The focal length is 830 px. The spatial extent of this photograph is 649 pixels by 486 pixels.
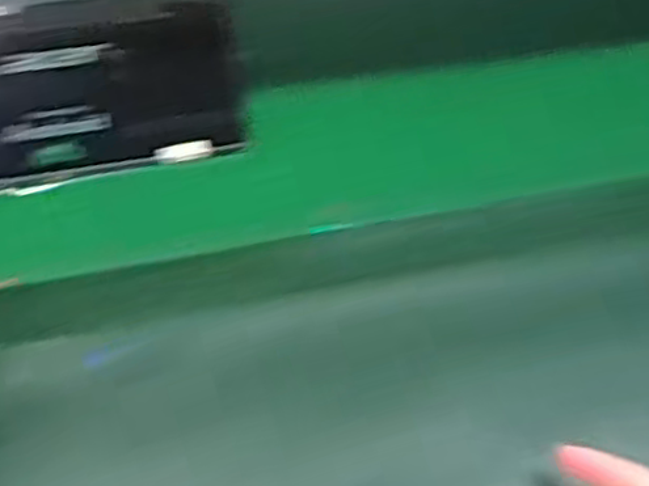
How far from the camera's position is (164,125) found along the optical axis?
0.582 m

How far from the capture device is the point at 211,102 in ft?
1.934

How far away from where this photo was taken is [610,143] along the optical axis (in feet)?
1.957

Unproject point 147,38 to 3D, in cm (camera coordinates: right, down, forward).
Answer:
(-13.2, -15.6, 62.5)

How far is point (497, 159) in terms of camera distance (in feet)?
2.080

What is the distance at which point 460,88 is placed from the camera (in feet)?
2.066

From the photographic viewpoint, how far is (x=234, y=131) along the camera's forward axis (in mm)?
576

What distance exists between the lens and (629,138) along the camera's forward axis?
0.591 meters

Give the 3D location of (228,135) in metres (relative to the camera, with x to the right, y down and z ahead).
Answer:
(-0.064, -0.076, 0.574)

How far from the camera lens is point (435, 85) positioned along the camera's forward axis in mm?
636

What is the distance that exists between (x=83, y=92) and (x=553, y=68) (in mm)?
345

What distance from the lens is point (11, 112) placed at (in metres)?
0.588

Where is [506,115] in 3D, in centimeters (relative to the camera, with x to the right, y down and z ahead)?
(14.2, -9.9, 62.2)
